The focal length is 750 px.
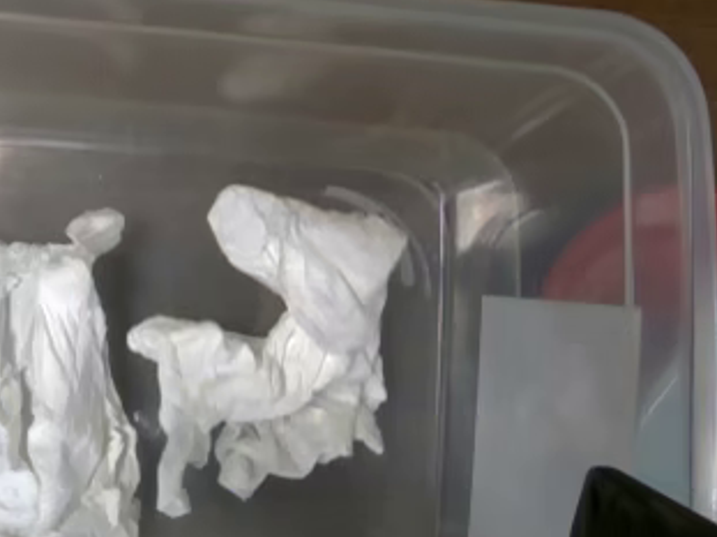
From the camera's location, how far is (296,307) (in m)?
0.194

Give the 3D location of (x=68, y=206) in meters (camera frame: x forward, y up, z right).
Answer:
(0.209, 0.018, -0.085)

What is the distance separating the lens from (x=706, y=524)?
0.084 metres

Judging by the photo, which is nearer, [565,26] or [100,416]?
[565,26]

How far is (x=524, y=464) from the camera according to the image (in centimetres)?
18.7

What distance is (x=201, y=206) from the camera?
0.214 m

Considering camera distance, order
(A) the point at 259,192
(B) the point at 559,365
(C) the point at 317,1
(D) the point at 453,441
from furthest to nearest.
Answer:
1. (D) the point at 453,441
2. (A) the point at 259,192
3. (B) the point at 559,365
4. (C) the point at 317,1

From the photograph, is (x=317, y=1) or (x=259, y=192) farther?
(x=259, y=192)

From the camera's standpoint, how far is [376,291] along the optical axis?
0.186 meters

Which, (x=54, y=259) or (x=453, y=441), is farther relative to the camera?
(x=453, y=441)

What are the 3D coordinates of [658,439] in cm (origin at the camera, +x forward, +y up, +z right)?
(14.2, -3.0, 5.1)

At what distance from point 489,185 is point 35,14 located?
0.132m

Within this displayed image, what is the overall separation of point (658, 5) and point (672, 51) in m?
0.133

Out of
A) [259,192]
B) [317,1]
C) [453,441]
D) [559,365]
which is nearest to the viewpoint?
[317,1]

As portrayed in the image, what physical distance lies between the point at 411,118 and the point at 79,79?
0.088 m

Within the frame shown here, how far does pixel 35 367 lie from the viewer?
7.16 inches

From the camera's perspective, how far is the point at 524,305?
0.190 meters

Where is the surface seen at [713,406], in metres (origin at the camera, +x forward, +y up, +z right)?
(0.139, -0.023, 0.059)

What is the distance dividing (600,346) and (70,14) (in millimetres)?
118

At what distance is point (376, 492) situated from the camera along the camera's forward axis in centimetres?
22.4

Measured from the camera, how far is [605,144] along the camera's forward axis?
154 millimetres

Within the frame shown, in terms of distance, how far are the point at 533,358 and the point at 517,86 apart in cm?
6.4

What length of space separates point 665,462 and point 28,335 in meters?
0.143
